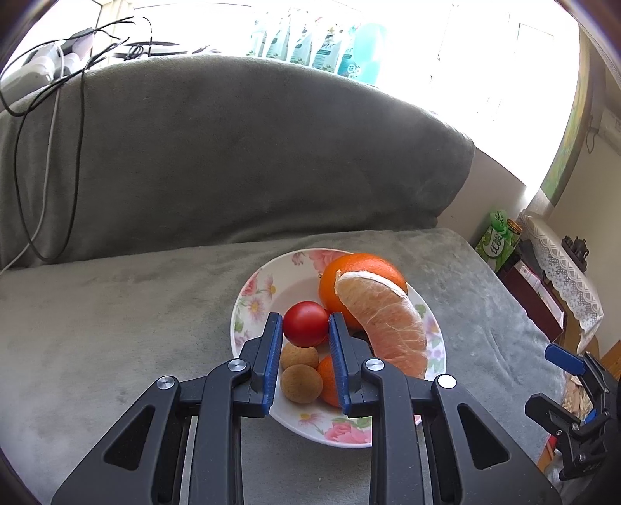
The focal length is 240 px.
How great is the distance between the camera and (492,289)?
0.313 metres

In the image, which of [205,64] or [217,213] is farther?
[217,213]

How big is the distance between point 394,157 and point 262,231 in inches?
8.06

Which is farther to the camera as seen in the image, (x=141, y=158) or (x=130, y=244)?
(x=130, y=244)

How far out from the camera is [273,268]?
8.05 inches

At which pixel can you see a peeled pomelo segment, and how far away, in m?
(392, 323), 0.144 m

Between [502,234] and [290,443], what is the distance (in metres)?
0.787

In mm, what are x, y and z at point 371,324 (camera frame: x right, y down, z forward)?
(43, 44, 152)

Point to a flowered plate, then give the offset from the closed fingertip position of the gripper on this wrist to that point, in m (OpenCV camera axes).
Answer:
(248, 295), offset (-0.044, -0.007, 0.048)

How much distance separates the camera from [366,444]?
109 millimetres

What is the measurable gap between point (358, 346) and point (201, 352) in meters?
0.129

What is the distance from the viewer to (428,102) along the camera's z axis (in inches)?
42.28

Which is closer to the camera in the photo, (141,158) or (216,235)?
(141,158)

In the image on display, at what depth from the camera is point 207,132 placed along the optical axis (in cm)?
18.3

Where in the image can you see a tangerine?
(330, 381)

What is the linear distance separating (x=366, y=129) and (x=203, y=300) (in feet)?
0.833

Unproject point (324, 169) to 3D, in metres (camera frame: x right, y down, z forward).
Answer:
(0.022, -0.105, 0.267)

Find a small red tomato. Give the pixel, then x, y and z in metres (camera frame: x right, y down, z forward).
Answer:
[306, 324], at (0.000, 0.032, 0.112)

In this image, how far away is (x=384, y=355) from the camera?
0.145m

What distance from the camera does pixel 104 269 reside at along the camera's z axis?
0.596 feet

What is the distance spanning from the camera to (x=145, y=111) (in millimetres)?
141
